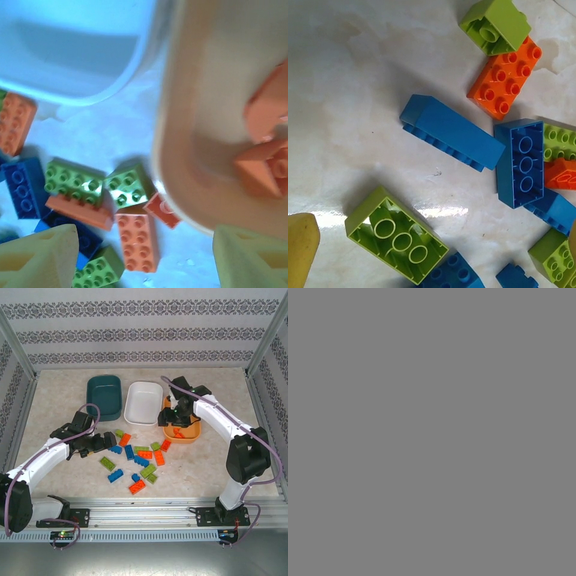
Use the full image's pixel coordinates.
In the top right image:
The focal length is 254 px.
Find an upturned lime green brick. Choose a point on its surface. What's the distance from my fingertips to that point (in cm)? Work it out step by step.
Where the fingertips would meet: pixel (444, 228), depth ≈ 9.4 cm
Upturned lime green brick: pixel (395, 233), depth ≈ 15.7 cm
Forward = object depth - fingertip depth = 15.7 - 9.4 = 6.3 cm
Right of the fingertips ≈ -3.0 cm
Down from the fingertips ≈ 2.7 cm
Distance = √(forward² + right² + down²) = √(6.3² + (-3.0)² + 2.7²) = 7.5 cm
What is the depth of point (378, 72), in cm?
15.5
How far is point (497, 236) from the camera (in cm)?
22.2
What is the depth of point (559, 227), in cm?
21.6
